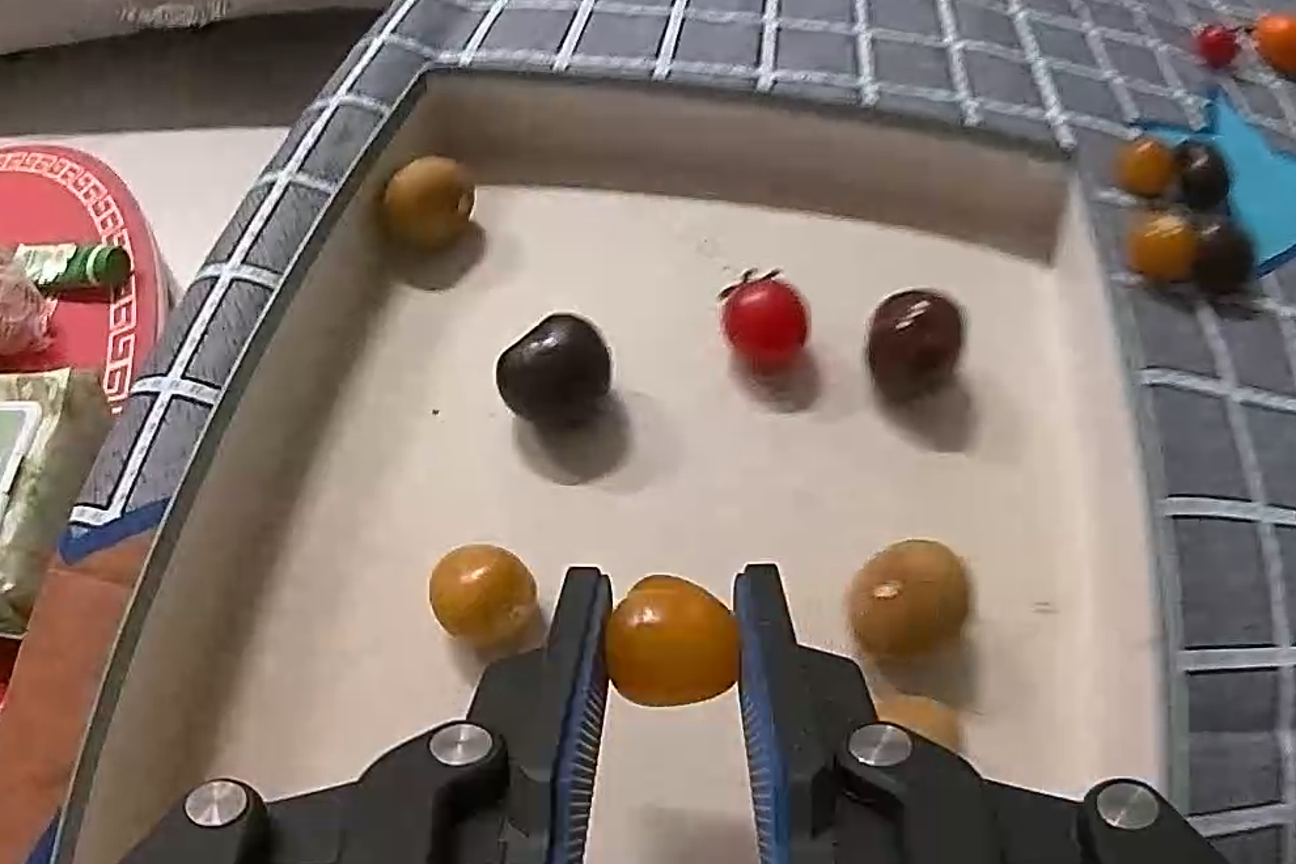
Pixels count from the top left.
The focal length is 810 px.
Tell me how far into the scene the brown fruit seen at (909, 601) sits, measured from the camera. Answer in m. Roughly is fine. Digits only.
0.15
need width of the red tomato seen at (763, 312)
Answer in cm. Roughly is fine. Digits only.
2
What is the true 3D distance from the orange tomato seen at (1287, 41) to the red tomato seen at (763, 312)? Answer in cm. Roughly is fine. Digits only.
37
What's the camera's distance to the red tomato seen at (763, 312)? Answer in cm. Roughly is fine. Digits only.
20
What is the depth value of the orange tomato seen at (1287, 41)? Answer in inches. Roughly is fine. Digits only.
12
